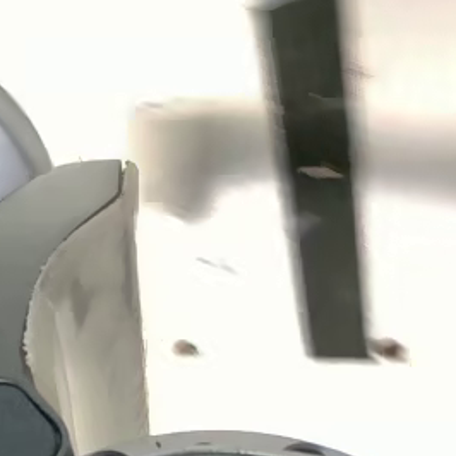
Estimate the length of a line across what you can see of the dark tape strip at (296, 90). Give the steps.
Real span ~ 1.9 cm
Edges: (269, 93), (345, 87)
Span in the image = sqrt((345 - 269)**2 + (93 - 87)**2) = 76 px
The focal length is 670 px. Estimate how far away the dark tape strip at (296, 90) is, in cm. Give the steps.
Depth = focal length * real span / span in the image = 670 * 1.9 / 76 = 16.8 cm
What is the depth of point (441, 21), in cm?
14.9
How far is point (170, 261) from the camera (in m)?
0.21
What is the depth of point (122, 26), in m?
0.17
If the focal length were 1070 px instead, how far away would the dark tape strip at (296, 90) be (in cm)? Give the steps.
Depth = focal length * real span / span in the image = 1070 * 1.9 / 76 = 26.8 cm
